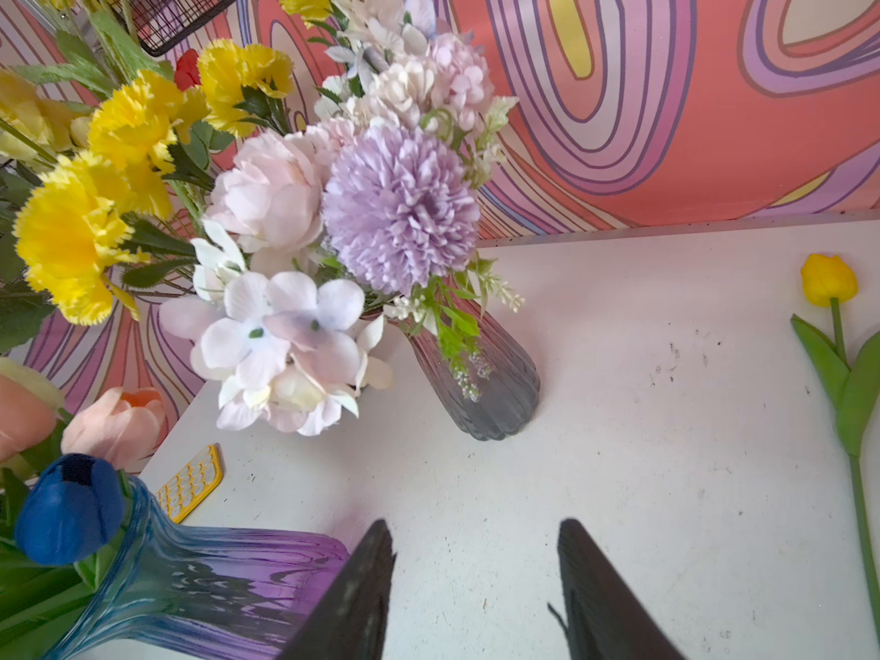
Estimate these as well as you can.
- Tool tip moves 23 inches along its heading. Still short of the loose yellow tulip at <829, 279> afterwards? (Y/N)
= N
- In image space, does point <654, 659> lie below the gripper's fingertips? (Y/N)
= Y
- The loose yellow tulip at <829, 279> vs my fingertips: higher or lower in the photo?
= higher
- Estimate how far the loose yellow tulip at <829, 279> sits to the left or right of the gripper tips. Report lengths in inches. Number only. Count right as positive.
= 12
